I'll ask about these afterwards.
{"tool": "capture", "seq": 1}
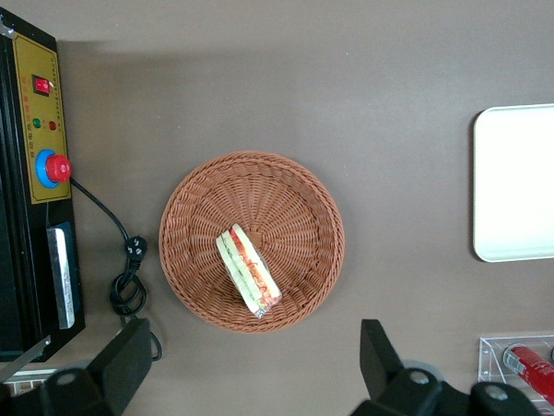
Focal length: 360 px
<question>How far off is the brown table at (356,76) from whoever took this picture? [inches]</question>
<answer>23</answer>
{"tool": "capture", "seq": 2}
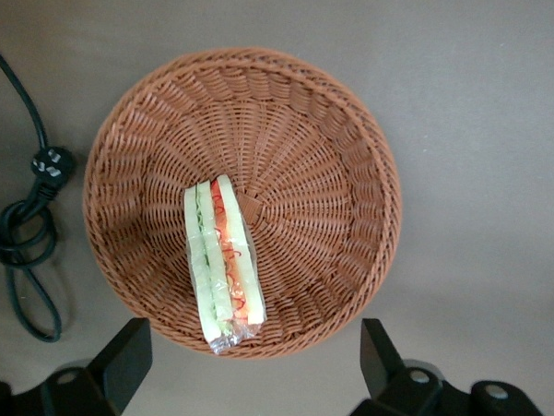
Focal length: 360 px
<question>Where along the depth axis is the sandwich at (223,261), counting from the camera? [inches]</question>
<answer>12</answer>
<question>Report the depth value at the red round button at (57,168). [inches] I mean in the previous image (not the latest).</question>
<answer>21</answer>
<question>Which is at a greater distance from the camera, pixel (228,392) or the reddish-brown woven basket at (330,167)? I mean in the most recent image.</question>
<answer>pixel (228,392)</answer>
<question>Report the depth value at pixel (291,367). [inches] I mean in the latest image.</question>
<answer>17</answer>
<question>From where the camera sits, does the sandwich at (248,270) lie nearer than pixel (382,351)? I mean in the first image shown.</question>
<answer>No</answer>
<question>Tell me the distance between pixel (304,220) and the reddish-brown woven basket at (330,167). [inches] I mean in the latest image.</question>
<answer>2</answer>
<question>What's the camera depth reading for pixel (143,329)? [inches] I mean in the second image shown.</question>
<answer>6</answer>
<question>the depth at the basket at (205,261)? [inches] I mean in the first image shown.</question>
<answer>24</answer>
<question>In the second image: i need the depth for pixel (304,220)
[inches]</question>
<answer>14</answer>
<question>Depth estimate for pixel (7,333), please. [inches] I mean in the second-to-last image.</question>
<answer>19</answer>
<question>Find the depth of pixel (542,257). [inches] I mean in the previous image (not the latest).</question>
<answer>24</answer>
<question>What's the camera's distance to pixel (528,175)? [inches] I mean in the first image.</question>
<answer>24</answer>
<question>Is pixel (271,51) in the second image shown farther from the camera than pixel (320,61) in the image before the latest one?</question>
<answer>No</answer>
